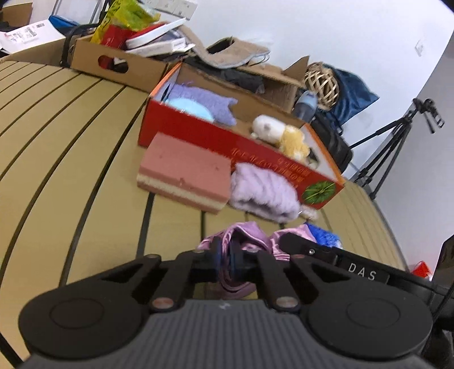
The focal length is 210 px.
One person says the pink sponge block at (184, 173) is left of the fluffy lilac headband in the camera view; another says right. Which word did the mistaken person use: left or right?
right
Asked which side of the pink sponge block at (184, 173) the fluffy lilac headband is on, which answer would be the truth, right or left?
right
